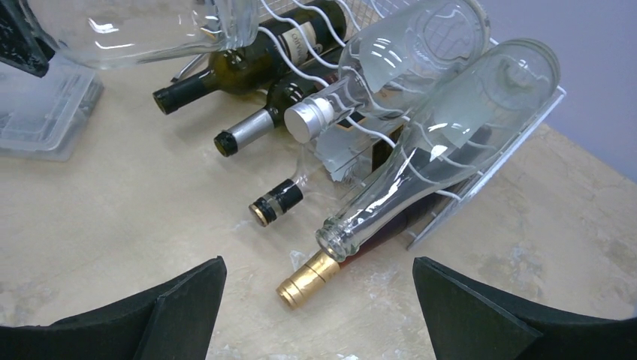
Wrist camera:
end effector tip to the bottle at (412, 50) distance (mm) ... 234
